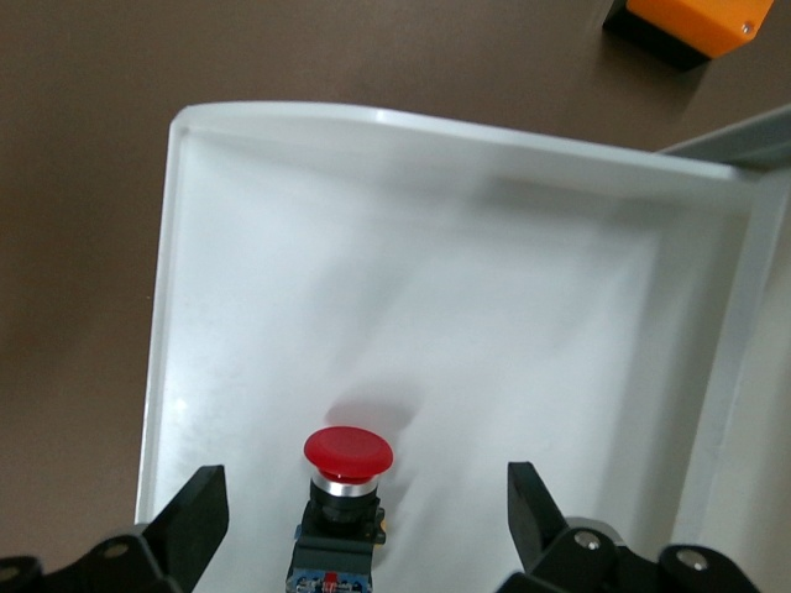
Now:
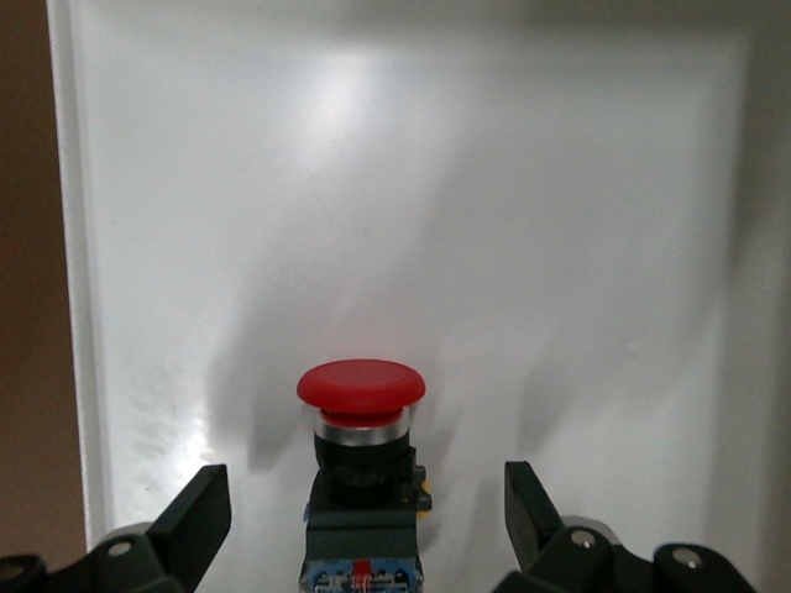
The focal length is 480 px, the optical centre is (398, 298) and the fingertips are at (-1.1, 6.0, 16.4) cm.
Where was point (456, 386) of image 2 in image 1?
[415, 454]
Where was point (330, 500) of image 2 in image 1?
[315, 528]
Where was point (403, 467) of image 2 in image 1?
[369, 512]
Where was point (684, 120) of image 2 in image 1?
[609, 279]
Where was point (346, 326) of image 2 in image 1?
[343, 402]
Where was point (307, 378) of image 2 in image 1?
[311, 442]
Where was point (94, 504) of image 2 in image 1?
[142, 501]
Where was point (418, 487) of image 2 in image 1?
[377, 525]
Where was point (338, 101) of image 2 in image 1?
[363, 241]
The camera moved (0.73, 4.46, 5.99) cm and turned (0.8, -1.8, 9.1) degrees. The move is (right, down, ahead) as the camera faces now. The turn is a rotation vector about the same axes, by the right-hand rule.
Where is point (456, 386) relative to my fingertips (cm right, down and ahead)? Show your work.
In image 1: (415, 454)
Lens distortion: small
Without the rotation = (415, 454) rotated by (-0.8, 1.8, -9.1) degrees = (455, 456)
Shift in y = 456 - 386 = 70 px
Pixels from centre = 456 - 298 = 158 px
Depth = (focal length * move down - pixels from centre * move ahead) / shift = (480 * 4.46 - 158 * 5.99) / 70 = (2140.8 - 946.42) / 70 = 1194.38 / 70 = 17.1 cm
Right of the camera = (x - centre x) * depth / focal length = (456 - 398) * 17.1 / 480 = 2.1 cm
Down from the camera = (y - centre y) * depth / focal length = (386 - 298) * 17.1 / 480 = 3.1 cm
From the fingertips = (right, down, depth) - fingertips = (2.1, 3.1, 17.1) - (-1.1, 6.0, 16.4) = (3.2, -2.9, 0.7) cm
Would closing now pinch that exact spot? no
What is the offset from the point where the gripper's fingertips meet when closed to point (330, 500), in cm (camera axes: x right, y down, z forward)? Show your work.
In image 1: (315, 528)
Lens distortion: small
Without the rotation = (315, 528) rotated by (-0.8, 1.8, -9.1) degrees = (368, 544)
Shift in y = 544 - 500 = 44 px
Pixels from centre = 544 - 298 = 246 px
Depth = (focal length * move down - pixels from centre * move ahead) / shift = (480 * 4.46 - 246 * 5.99) / 44 = (2140.8 - 1473.54) / 44 = 667.26 / 44 = 15.2 cm
Right of the camera = (x - centre x) * depth / focal length = (330 - 398) * 15.2 / 480 = -2.2 cm
Down from the camera = (y - centre y) * depth / focal length = (500 - 298) * 15.2 / 480 = 6.4 cm
From the fingertips = (right, down, depth) - fingertips = (-2.2, 6.4, 15.2) - (-1.1, 6.0, 16.4) = (-1.1, 0.4, -1.2) cm
Would closing now pinch that exact spot? yes
